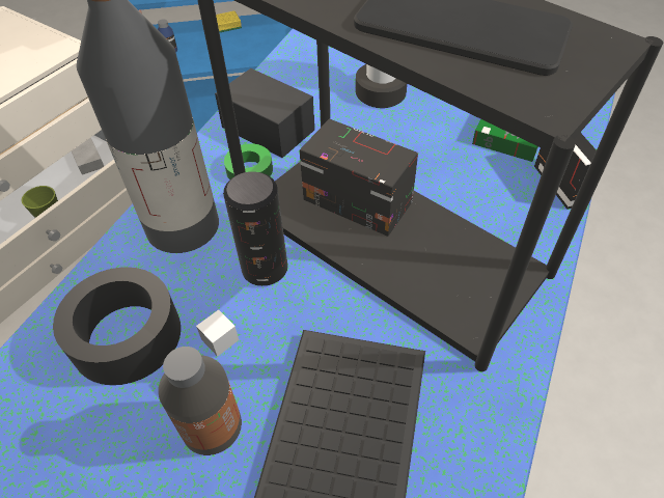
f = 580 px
What is the distance between the camera and point (251, 97)?
79.3 cm

What's the distance to point (604, 17) from the camera position?
249.7 cm

Depth estimate for the cube at pixel (218, 332), please.
60.1 cm

distance from the box at pixel (358, 175) to point (238, 199)?
14.6 cm

What's the length of the vector from the bottle at pixel (199, 400) to the cube at pixel (218, 332)?
12.7 cm

The bottle at pixel (199, 400) is it farther from camera than the box at pixel (358, 175)? (yes/no)
no

Judging from the image, how far is point (74, 29) from point (148, 163)?
222.7 cm

Assess if point (74, 29) is at a larger distance from the camera than point (154, 337). (yes/no)
yes

